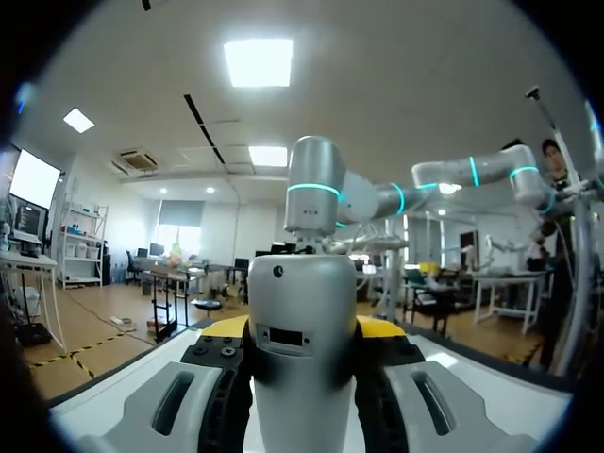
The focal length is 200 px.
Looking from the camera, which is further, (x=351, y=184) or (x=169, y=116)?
(x=169, y=116)

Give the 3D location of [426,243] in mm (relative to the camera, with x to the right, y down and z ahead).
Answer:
(3187, 278, 4668)

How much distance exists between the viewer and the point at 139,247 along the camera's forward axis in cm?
414.9

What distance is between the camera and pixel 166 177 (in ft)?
11.30

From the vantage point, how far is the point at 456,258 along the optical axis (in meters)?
4.16

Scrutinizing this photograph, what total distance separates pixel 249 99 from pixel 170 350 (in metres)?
2.33

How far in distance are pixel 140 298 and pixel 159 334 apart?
1.98 m

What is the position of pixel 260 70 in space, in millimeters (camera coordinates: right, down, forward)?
(-419, -1495, 1342)

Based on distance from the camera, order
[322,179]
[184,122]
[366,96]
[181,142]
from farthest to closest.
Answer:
1. [181,142]
2. [184,122]
3. [366,96]
4. [322,179]

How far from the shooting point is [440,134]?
2032mm

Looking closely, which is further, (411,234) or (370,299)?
(411,234)

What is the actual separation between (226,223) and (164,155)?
8.272 feet

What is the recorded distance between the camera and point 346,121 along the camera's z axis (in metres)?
2.17

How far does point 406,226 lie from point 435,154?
329.1 cm

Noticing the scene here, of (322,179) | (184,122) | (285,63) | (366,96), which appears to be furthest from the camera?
(184,122)

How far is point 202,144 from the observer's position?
2610mm

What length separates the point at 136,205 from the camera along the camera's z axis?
4000 mm

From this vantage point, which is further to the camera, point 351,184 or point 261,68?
point 261,68

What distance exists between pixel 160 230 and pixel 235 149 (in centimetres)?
366.3

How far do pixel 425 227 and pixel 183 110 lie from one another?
18.984 ft

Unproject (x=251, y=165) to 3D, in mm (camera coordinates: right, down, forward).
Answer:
(-1009, -1244, 3420)

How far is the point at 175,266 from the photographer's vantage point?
164.7cm

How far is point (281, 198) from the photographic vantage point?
488.9 cm
